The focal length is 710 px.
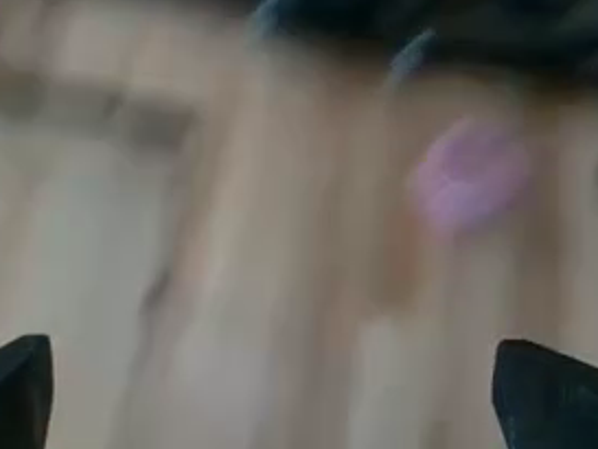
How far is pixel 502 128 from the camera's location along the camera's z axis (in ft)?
1.772

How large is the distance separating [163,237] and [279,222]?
7.6 cm

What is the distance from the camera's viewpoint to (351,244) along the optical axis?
1.542 ft

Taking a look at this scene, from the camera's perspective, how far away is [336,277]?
457 mm

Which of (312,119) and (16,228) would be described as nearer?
(16,228)

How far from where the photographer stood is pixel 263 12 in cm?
52.7

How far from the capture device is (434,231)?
0.488 m

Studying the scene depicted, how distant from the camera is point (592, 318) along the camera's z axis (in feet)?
1.584

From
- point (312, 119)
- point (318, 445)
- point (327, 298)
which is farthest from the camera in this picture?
point (312, 119)

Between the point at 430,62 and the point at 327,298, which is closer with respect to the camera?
the point at 327,298

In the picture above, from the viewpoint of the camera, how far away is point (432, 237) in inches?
19.10

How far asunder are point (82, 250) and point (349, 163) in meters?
0.191

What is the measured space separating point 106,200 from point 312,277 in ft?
0.460

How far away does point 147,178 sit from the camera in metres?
0.460

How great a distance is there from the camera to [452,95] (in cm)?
54.4

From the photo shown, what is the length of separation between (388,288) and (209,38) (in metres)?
0.224

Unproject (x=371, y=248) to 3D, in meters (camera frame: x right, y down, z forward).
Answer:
(0.045, 0.016, 0.472)

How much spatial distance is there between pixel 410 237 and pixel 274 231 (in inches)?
3.58

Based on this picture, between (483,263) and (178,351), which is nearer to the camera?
(178,351)

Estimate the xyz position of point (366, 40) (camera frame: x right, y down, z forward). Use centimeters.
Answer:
(4.9, -13.7, 54.7)

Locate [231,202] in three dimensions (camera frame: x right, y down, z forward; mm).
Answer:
(-46, -14, 465)

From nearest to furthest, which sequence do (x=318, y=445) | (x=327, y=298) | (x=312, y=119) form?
(x=318, y=445), (x=327, y=298), (x=312, y=119)

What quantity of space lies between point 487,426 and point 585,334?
0.097 meters
